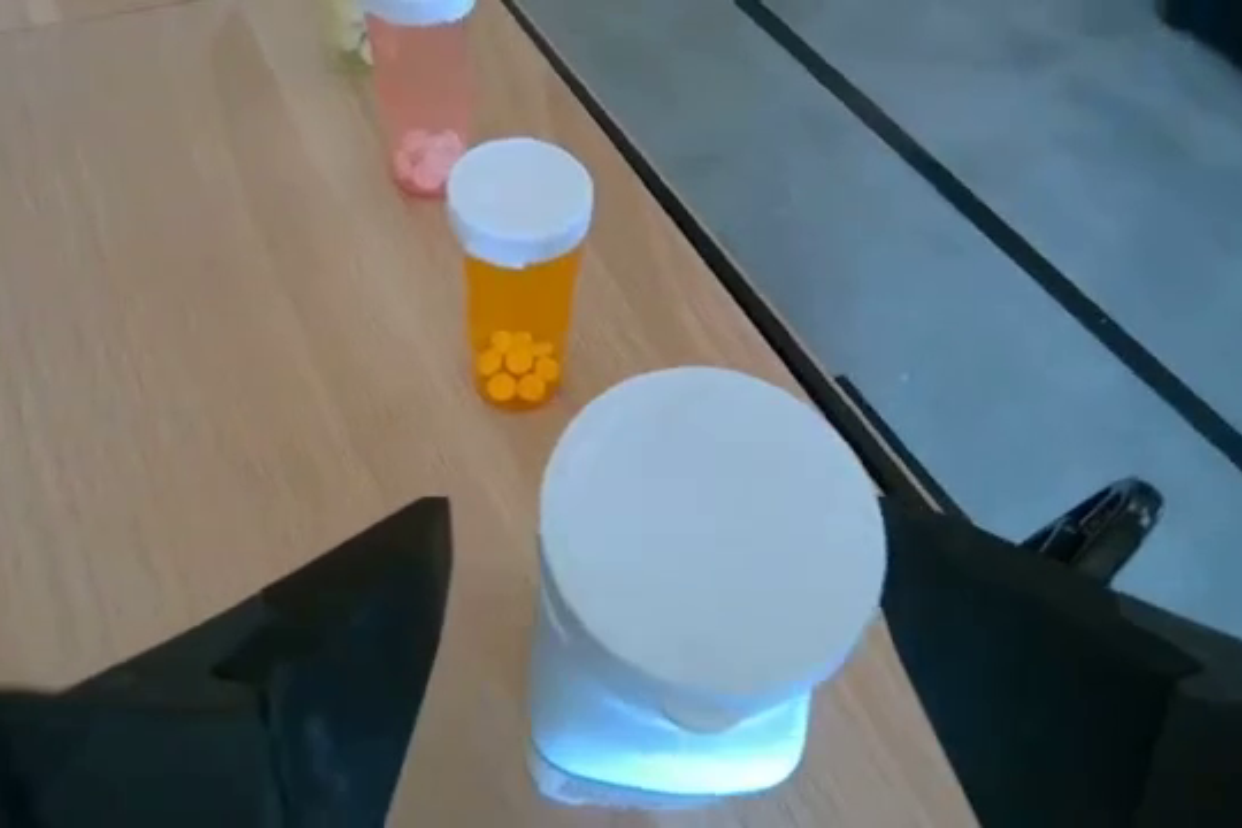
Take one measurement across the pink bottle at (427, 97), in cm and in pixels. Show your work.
Actual size ≈ 2.3 cm
Opposite edges: (378, 97), (470, 97)
Apparent size = 470 - 378 = 92 px
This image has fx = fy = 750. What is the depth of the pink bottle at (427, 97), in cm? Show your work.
Depth = focal length · actual size / apparent size = 750 · 2.3 / 92 = 18.7 cm
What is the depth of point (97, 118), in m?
0.210
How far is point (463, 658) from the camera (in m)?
0.141
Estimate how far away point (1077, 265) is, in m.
1.431
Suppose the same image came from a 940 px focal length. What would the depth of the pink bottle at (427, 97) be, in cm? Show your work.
Depth = focal length · actual size / apparent size = 940 · 2.3 / 92 = 23.5 cm
